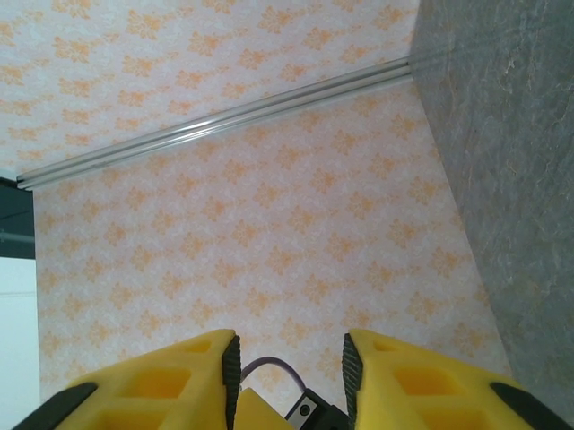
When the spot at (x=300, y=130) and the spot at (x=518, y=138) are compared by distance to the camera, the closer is the spot at (x=518, y=138).
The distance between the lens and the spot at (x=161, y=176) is 816 mm.
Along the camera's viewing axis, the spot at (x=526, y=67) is 309 mm out.
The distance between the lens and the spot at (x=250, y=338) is 699 mm.
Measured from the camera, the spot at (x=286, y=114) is 781 mm away.
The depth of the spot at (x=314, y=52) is 655 mm.
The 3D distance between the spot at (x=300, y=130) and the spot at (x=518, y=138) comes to 481 mm.
